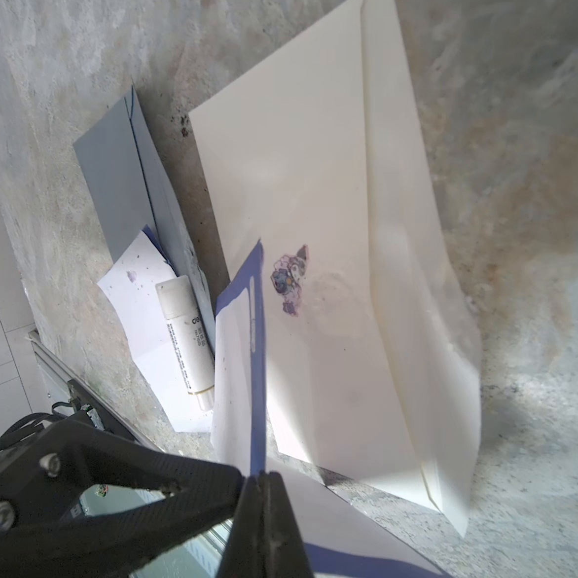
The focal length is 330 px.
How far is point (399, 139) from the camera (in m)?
0.13
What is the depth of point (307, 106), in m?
0.15
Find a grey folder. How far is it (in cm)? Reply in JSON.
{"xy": [120, 162], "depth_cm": 26.4}
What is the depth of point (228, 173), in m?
0.19
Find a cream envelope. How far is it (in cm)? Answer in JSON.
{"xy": [310, 145], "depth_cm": 15.7}
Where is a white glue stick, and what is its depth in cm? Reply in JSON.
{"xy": [175, 293], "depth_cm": 24.4}
